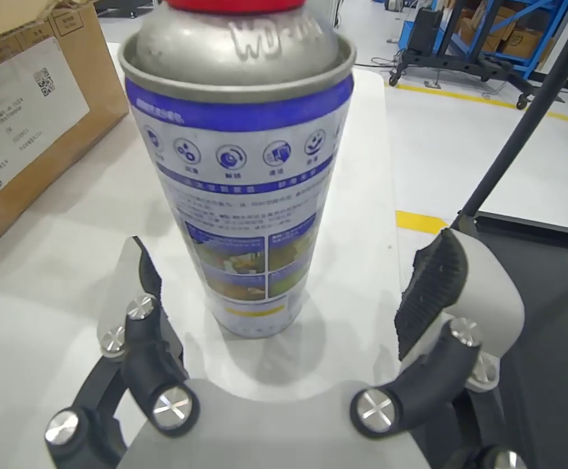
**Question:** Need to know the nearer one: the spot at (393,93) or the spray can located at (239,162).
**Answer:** the spray can located at (239,162)

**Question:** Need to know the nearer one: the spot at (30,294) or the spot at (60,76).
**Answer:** the spot at (30,294)

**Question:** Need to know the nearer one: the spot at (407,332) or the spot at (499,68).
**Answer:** the spot at (407,332)

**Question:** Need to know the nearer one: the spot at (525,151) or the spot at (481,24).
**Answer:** the spot at (525,151)

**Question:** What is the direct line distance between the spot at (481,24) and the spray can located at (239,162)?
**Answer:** 2954 mm

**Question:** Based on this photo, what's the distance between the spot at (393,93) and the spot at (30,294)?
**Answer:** 2264 mm

